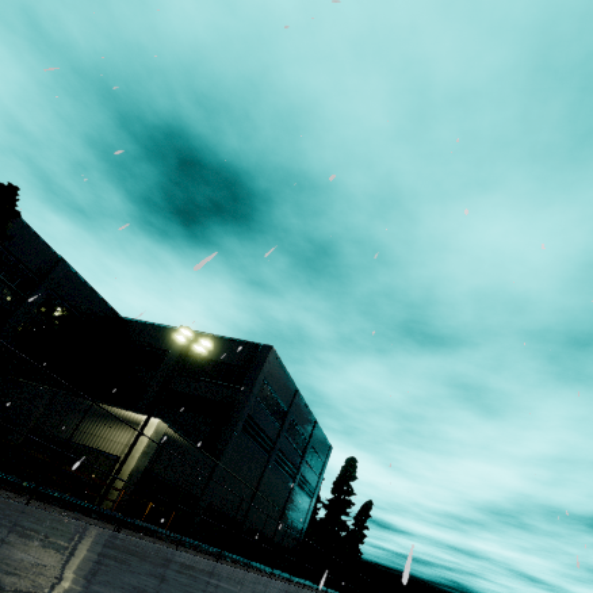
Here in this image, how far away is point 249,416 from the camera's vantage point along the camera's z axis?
34.3m

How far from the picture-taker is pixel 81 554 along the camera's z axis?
12.5ft

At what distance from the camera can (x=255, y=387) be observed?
34127mm

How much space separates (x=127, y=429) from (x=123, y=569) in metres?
23.4

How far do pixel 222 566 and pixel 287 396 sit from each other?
2920 cm

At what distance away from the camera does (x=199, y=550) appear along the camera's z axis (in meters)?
14.5

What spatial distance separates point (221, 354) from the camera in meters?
37.0

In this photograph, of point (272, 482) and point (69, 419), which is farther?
point (272, 482)

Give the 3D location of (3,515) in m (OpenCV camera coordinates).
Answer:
(-3.01, 2.31, 4.67)

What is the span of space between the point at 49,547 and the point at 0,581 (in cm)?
184

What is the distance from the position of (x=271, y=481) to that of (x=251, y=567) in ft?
73.1

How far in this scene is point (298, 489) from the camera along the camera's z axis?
1805 inches

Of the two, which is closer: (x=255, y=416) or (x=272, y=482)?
(x=255, y=416)

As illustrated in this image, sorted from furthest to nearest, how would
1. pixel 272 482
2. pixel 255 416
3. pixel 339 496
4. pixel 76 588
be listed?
pixel 339 496 > pixel 272 482 > pixel 255 416 > pixel 76 588

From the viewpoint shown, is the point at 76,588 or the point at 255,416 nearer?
the point at 76,588

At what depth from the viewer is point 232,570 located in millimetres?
10896

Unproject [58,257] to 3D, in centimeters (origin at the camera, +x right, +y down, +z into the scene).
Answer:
(-1848, -265, 3688)

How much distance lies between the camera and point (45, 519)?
6.01 metres

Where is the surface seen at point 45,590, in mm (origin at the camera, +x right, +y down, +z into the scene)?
(-1174, 1408, 2074)

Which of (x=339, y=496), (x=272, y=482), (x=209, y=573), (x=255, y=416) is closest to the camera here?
(x=209, y=573)

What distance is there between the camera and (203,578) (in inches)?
223

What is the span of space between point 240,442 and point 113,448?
11.0 metres

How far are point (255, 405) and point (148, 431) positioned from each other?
1163cm
